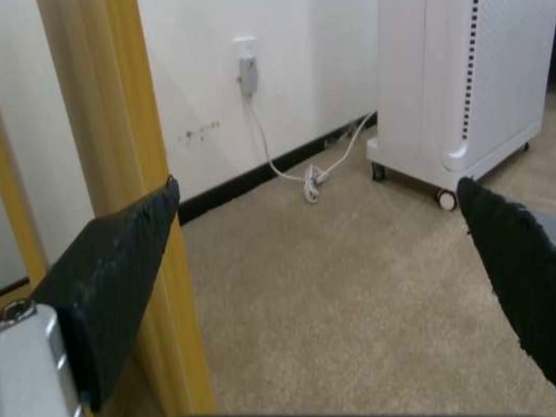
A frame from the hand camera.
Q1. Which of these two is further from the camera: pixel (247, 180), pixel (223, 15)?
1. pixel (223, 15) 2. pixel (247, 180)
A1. 2

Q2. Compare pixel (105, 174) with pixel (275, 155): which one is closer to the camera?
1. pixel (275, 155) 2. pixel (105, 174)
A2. 2

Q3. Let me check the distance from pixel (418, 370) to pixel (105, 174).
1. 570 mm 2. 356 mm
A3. 1

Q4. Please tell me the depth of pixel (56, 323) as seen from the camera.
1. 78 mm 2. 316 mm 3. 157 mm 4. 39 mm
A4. 1

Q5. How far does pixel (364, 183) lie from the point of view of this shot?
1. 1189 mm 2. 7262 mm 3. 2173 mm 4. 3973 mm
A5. 1

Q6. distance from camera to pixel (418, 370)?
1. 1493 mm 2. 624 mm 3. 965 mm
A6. 2

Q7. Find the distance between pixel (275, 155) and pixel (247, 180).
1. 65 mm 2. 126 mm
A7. 2

